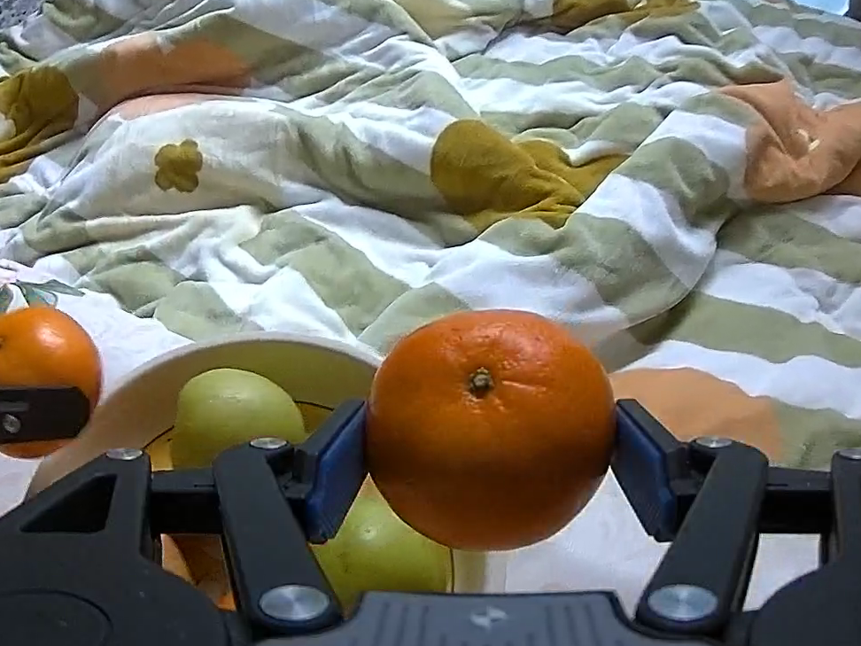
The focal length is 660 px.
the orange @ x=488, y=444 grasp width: 4.6 centimeters
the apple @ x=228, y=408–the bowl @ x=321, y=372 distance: 5.2 centimeters
